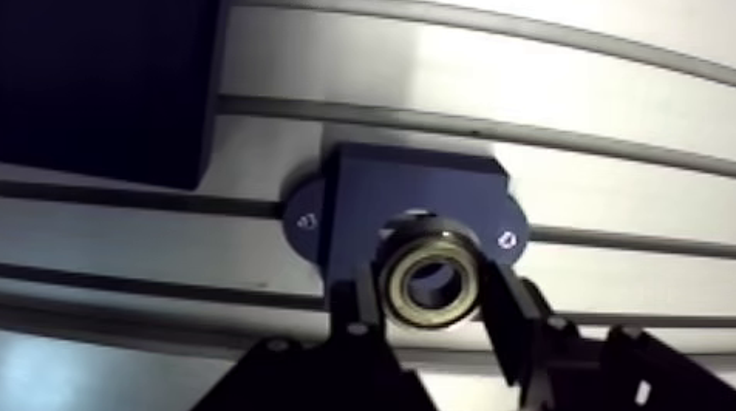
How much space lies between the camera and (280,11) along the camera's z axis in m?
0.244

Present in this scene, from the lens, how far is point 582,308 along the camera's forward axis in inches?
12.41

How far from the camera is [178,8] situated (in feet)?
0.762

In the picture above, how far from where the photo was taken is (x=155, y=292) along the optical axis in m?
0.295

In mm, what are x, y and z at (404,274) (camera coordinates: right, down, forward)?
(11, 20, 171)

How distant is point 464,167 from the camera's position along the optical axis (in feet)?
0.844

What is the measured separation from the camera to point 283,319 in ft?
1.003

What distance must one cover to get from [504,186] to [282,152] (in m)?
0.101

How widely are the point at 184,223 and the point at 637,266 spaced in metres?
0.244

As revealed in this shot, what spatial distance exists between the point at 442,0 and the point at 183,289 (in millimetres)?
193

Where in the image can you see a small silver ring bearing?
(433, 285)

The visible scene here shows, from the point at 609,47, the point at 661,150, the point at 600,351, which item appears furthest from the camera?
the point at 661,150

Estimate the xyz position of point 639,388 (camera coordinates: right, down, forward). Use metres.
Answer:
(0.068, 0.044, 0.130)

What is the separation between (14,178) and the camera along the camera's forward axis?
0.265 metres

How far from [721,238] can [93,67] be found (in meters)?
0.345

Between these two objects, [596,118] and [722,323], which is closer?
[596,118]

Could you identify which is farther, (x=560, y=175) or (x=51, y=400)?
(x=51, y=400)

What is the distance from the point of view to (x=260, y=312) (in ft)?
0.997
